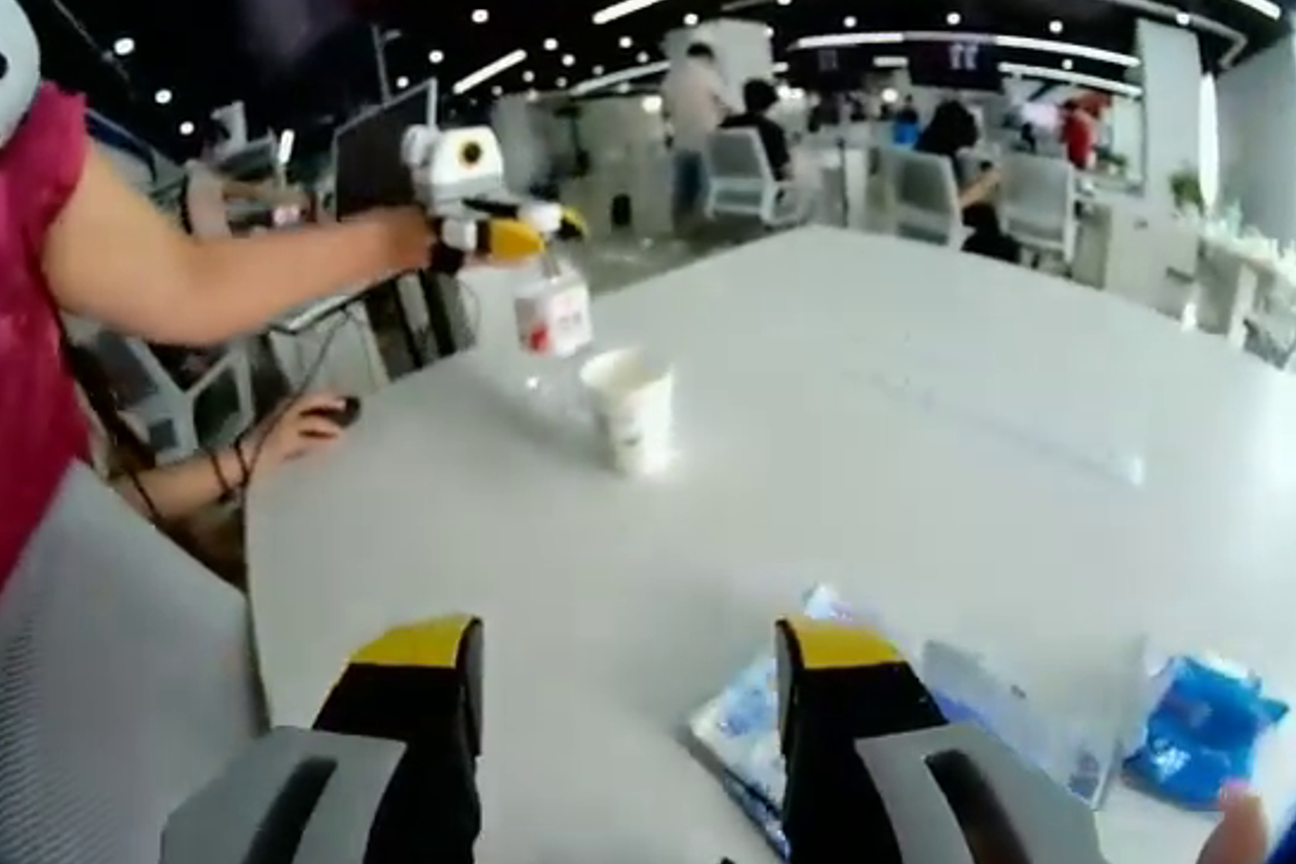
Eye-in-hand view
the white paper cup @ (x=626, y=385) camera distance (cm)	39
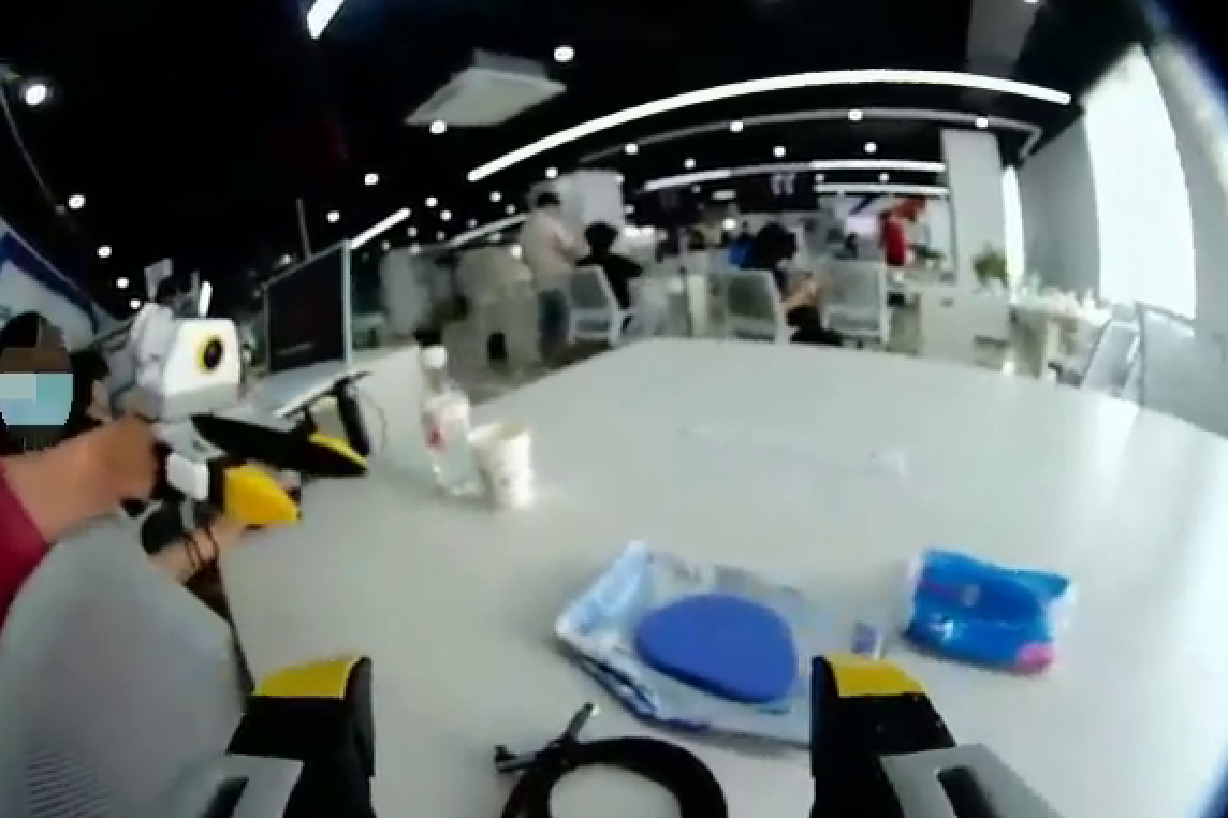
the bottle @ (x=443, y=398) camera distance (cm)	51
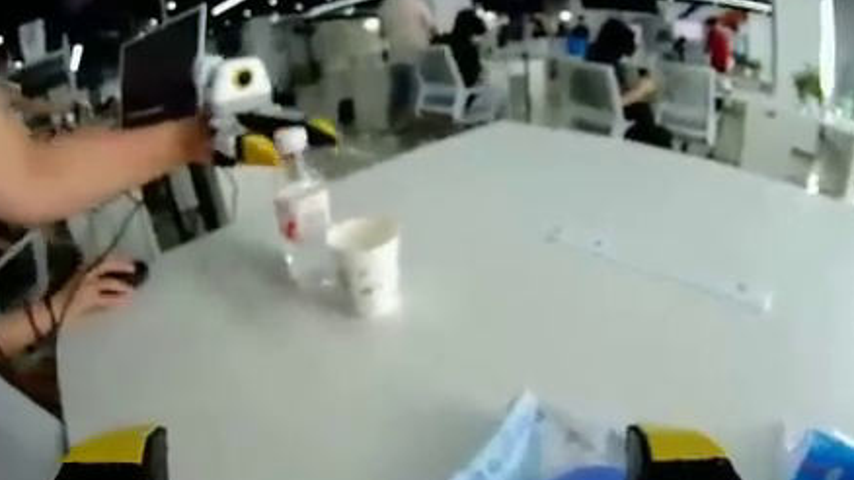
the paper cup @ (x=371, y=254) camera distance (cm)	37
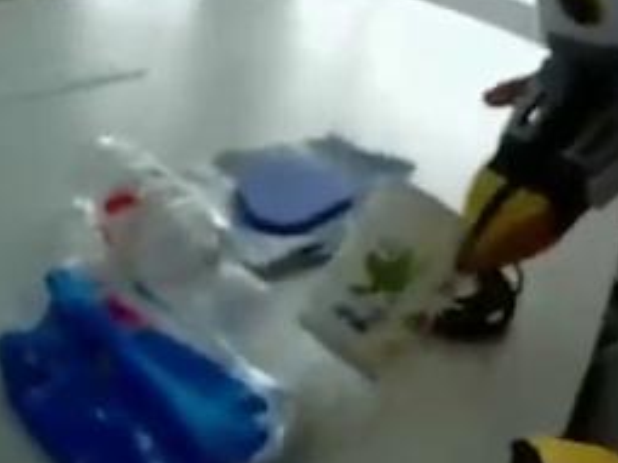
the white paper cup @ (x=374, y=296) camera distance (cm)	22
